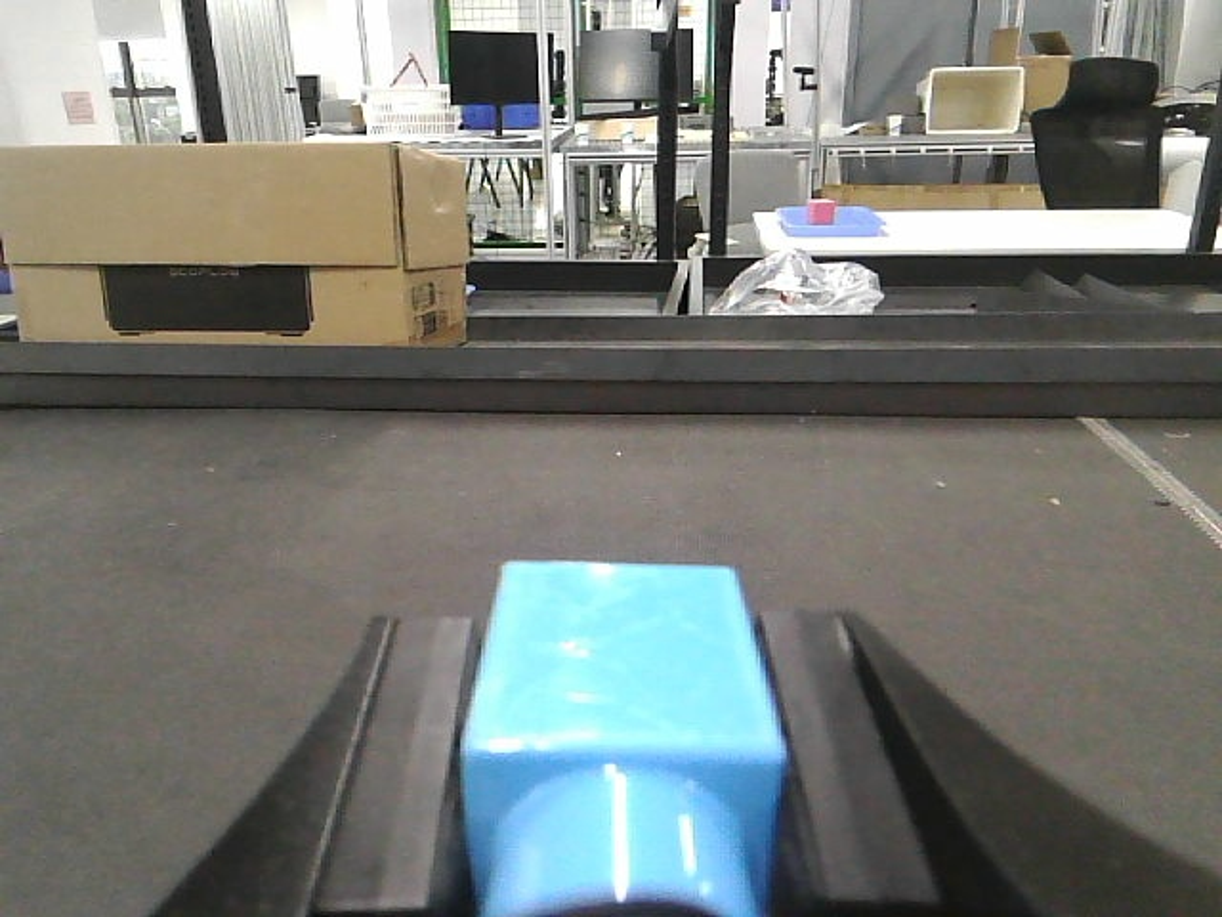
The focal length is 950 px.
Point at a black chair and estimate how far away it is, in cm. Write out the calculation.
Pixel: (1096, 136)
Endpoints: (1032, 133), (1161, 133)
Size in pixels = 1161 - 1032 = 129 px
Physical size ≈ 35.8 cm
Distance = focal length · physical size / size in pixels = 950 · 35.8 / 129 = 263.6 cm
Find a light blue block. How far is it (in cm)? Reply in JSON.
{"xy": [621, 719], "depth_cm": 8.7}
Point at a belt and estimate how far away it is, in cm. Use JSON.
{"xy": [251, 535], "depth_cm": 78.7}
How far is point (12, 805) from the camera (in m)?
0.51
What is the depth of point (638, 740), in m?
0.09
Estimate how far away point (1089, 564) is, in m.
0.71
